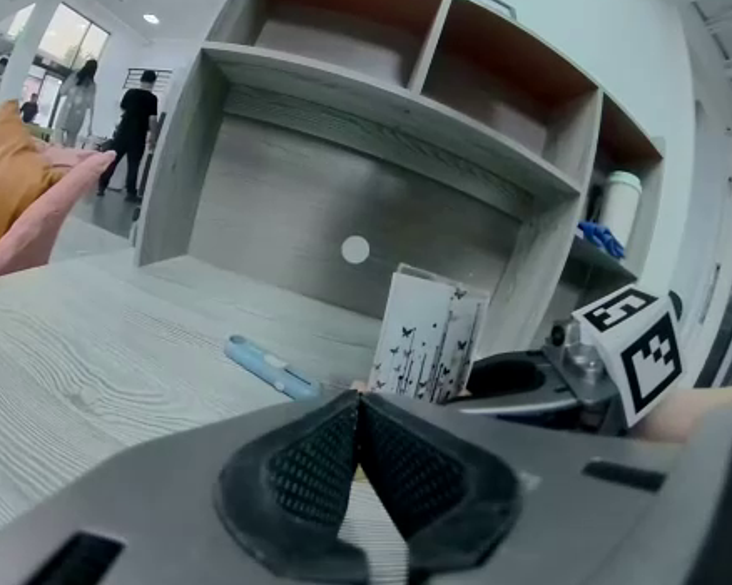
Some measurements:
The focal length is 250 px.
nearer the camera? the surface at (313, 169) or the surface at (401, 462)
Use a full sentence. Answer: Of the two, the surface at (313, 169) and the surface at (401, 462), the one nearest the camera is the surface at (401, 462).
depth of the surface at (482, 101)
In inches, please. Tell me briefly. Answer: The depth of the surface at (482, 101) is 14.9 inches.
Is the round white cap near (356, 249) less than 7.8 inches away from where the picture was taken? True or false? Answer: false
How much is the distance from the surface at (315, 278) to the surface at (401, 462) (inches)? Use a full sentence. Answer: distance from the surface at (315, 278) to the surface at (401, 462) is roughly 15.5 inches
What's the range from the camera to the surface at (193, 213) (inches)? Use a full sentence. Answer: The estimated depth of the surface at (193, 213) from the camera is 15.1 inches.
the depth at the surface at (540, 144) (inches)? Tell me briefly. Answer: The surface at (540, 144) sits 16.1 inches from the camera.
